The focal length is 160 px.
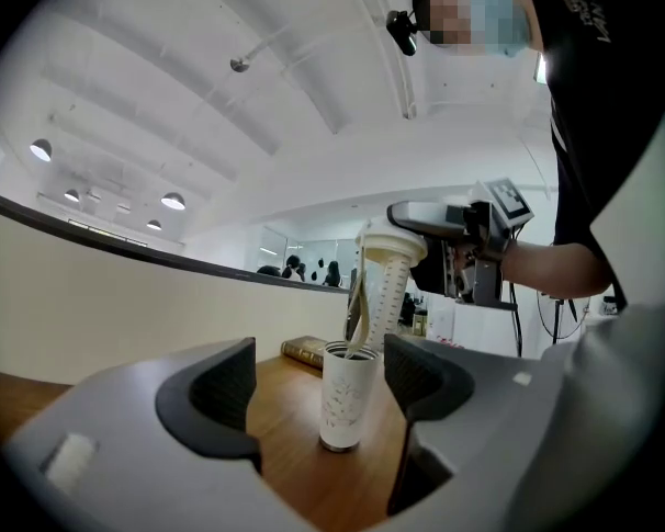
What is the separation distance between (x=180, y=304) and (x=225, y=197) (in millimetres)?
4370

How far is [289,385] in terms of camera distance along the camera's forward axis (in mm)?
375

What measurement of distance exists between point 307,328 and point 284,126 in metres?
3.221

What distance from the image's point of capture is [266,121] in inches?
85.16

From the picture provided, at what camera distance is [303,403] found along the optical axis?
0.309 meters

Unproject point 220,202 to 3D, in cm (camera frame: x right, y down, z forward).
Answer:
(-291.4, -164.0, 360.3)

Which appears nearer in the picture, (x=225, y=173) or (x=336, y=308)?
(x=336, y=308)

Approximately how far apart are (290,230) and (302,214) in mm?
1975

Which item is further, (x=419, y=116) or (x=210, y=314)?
(x=419, y=116)

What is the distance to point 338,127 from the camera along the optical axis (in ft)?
7.475

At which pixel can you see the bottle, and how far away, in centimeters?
(342, 403), 19.0 centimeters

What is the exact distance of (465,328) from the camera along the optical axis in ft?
5.765

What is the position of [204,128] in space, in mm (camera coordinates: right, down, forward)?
(-2310, -2488, 1965)

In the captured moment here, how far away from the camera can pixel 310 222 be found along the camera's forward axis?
4239 millimetres

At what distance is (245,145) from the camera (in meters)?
2.573

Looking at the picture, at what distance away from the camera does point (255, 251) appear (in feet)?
10.896

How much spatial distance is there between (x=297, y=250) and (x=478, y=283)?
4783 millimetres

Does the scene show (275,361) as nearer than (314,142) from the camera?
Yes
